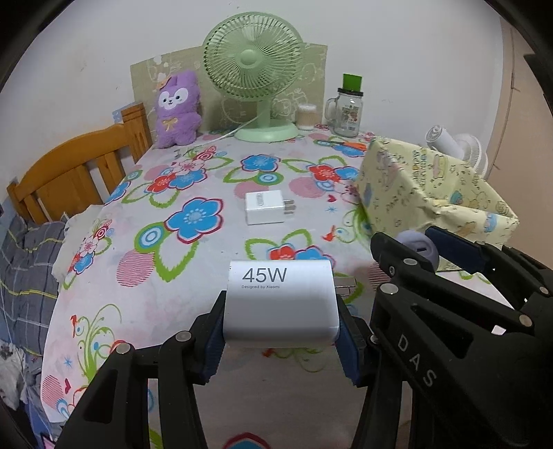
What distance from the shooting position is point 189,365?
6.3cm

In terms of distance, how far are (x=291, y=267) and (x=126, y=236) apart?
0.856 feet

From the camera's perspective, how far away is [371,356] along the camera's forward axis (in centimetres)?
6.5

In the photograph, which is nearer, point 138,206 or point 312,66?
point 138,206

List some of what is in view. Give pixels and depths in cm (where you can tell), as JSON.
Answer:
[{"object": "purple plush toy", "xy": [177, 110], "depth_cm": 42.7}, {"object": "cotton-swab jar", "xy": [306, 115], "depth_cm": 52.7}, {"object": "wooden headboard", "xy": [72, 169]}, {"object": "glass mug jar", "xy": [347, 112]}, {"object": "green desk fan", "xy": [255, 72], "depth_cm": 32.3}]

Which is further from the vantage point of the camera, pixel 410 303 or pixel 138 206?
pixel 138 206

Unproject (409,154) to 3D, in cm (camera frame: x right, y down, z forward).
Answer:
(18.6, -12.5, 24.5)

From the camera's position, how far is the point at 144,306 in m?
0.176

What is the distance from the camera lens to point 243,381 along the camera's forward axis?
136 mm

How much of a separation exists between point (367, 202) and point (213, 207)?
0.210 meters

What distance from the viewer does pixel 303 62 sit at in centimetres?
46.5

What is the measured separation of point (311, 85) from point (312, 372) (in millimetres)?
701

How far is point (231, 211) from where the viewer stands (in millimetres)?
281

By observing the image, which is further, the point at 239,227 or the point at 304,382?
the point at 239,227

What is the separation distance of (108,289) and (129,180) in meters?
0.291

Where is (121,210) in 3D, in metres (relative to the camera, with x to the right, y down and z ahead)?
(-0.270, -0.053, 0.289)

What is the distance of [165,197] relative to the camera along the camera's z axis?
0.311 m

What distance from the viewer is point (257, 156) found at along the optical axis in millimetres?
408
